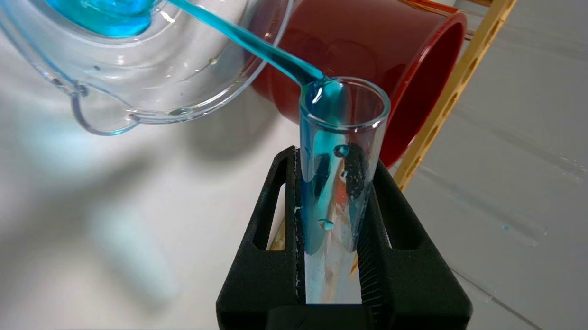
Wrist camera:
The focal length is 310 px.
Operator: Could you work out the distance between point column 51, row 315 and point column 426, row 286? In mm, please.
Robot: About 175mm.
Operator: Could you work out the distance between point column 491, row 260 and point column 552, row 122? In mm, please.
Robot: About 196mm.
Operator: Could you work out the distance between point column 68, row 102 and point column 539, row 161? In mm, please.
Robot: About 480mm.
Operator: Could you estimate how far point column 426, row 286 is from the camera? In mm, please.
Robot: Depth: 105mm.
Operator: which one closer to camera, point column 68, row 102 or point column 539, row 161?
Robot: I'd say point column 68, row 102.
